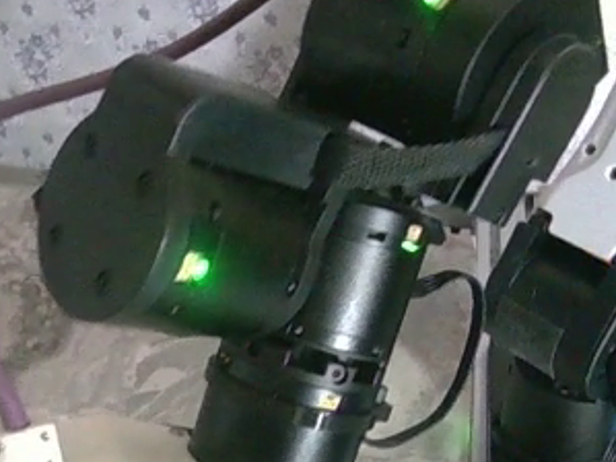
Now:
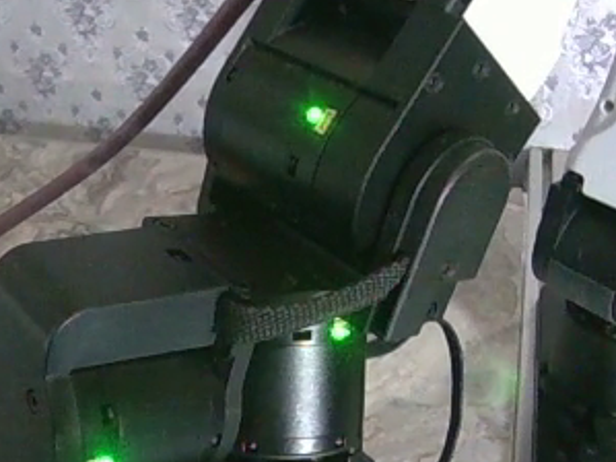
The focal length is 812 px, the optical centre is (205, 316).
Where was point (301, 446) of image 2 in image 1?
moved
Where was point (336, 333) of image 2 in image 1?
moved
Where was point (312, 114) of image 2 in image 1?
moved
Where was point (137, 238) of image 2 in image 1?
moved
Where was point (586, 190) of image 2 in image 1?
moved
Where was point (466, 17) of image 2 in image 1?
moved
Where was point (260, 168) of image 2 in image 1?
moved
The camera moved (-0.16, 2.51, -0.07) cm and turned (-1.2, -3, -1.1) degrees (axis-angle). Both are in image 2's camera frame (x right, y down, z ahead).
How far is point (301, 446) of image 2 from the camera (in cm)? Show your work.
Match in image 1: it moved, so can't triangulate
Depth by eye ≈ 23.7 cm
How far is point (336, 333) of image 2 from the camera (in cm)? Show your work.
Match in image 1: it moved, so can't triangulate
Depth by eye ≈ 22.8 cm
